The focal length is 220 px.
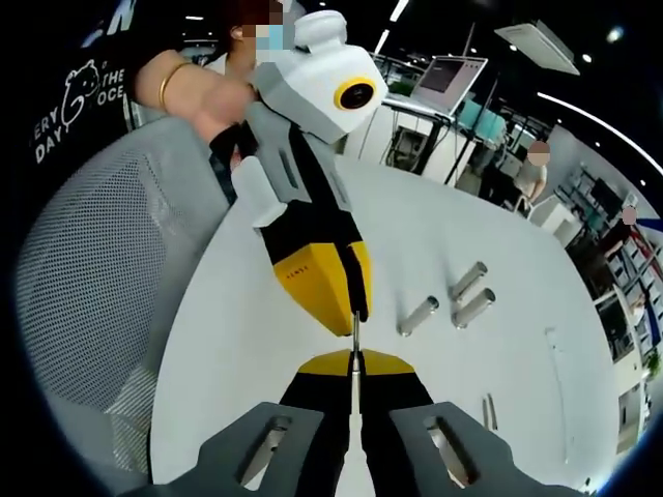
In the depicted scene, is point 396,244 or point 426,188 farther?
point 426,188

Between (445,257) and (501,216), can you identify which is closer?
(445,257)

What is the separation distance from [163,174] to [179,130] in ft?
0.208

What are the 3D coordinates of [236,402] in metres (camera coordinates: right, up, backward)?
(-0.092, -0.126, -0.137)

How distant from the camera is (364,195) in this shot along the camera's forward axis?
15.53 inches

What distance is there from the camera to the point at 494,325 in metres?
0.256

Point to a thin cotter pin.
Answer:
(355, 337)

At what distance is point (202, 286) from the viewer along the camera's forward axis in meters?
0.201

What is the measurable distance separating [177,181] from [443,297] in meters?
0.376

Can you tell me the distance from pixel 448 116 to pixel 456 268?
44.3 cm

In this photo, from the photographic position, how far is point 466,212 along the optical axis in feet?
1.547

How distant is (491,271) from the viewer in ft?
1.113

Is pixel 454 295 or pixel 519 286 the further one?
pixel 519 286

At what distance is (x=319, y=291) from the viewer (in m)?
0.099

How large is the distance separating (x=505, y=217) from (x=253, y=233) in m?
0.679

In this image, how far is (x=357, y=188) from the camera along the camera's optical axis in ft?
1.329

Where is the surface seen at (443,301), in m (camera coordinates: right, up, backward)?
(0.131, -0.065, -0.267)

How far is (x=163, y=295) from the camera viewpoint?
0.591 ft
